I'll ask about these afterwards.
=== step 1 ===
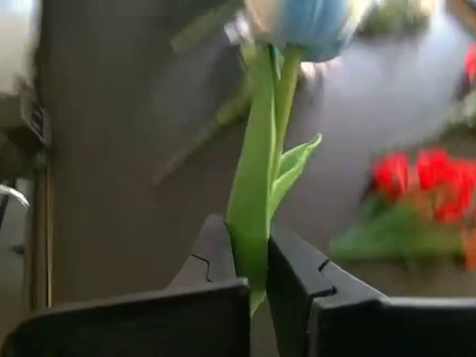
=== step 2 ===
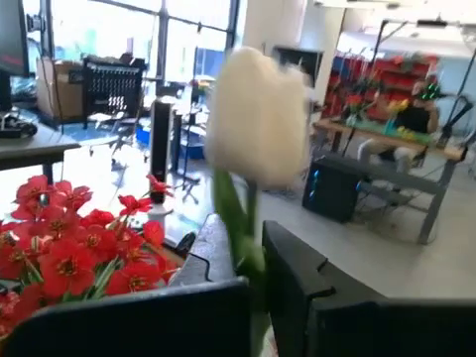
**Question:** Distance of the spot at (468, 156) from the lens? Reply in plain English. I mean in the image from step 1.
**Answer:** Roughly 410 mm.

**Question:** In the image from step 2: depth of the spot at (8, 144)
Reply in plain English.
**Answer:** Depth: 897 mm.

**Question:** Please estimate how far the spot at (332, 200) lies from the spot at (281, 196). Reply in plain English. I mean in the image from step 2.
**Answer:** Approximately 542 mm.

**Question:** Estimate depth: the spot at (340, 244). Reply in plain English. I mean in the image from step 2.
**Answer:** 2611 mm, roughly.

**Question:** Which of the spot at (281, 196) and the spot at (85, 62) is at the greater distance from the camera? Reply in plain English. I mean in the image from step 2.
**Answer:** The spot at (281, 196) is the more distant one.

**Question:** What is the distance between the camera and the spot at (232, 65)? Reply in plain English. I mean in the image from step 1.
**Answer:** 462 mm from the camera.

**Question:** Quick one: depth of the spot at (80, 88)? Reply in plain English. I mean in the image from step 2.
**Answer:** Roughly 2225 mm from the viewpoint.

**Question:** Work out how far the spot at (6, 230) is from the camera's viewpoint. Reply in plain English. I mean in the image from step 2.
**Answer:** I'd estimate 269 mm.

